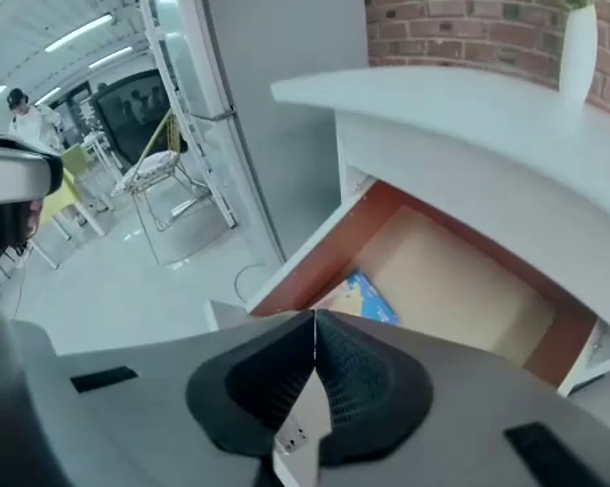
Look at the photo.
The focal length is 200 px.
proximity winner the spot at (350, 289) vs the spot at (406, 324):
The spot at (406, 324)
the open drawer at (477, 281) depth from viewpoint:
8.3 inches
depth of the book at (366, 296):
10.7 inches
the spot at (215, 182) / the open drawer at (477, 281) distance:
46.2 inches
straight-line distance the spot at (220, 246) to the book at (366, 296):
42.6 inches
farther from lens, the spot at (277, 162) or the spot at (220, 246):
The spot at (220, 246)
